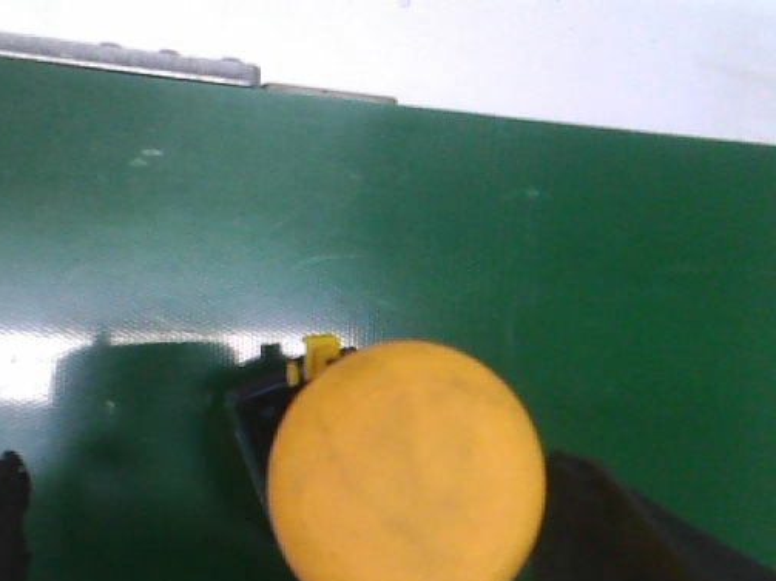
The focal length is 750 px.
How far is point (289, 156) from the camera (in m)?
0.174
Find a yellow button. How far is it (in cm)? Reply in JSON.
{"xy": [408, 481], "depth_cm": 10.4}
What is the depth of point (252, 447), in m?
0.163
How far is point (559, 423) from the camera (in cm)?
18.1
